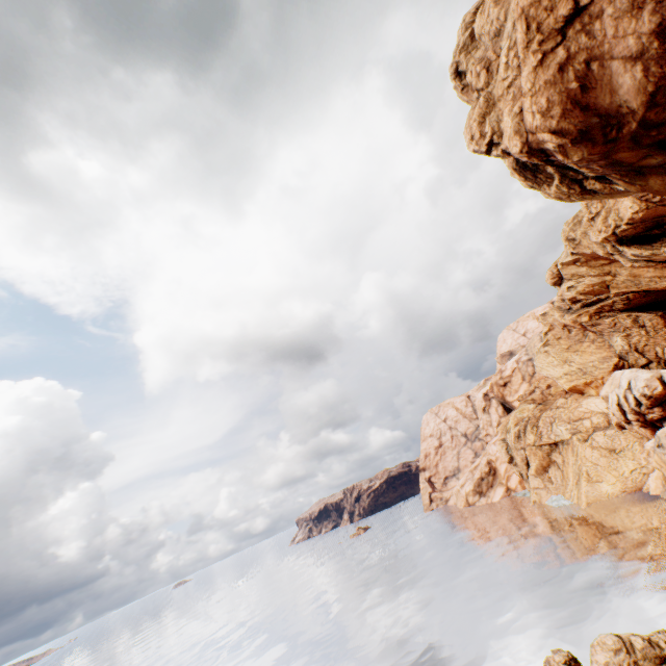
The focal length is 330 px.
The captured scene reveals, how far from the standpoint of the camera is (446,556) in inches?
2052

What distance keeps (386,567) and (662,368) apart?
2143 inches

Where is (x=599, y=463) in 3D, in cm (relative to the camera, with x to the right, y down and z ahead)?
(3920, 1918, 4891)

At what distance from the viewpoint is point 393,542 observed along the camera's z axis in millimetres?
78125

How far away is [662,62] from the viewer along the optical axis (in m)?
10.8

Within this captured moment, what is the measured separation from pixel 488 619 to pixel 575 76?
40.0 m

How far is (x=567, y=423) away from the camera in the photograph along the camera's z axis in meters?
58.0

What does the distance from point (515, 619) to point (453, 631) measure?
6056mm

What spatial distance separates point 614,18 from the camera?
440 inches

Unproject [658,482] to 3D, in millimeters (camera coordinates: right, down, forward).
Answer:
(39612, 18190, 40562)

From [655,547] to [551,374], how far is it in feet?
126

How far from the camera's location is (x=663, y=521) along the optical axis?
33.2 metres

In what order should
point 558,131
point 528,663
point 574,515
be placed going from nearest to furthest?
point 558,131, point 528,663, point 574,515

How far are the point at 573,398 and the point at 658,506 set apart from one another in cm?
2607

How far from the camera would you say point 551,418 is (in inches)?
2413

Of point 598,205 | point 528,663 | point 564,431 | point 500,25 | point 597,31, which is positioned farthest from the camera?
point 564,431

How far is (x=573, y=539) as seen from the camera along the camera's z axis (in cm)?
3828

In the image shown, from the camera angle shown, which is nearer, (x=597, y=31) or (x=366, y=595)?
(x=597, y=31)

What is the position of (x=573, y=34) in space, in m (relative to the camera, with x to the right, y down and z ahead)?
(8.86, -10.96, 12.24)

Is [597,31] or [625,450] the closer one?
[597,31]

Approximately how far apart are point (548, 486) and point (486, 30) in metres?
64.7

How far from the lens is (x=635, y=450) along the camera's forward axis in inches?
1839

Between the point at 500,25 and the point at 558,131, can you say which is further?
the point at 500,25
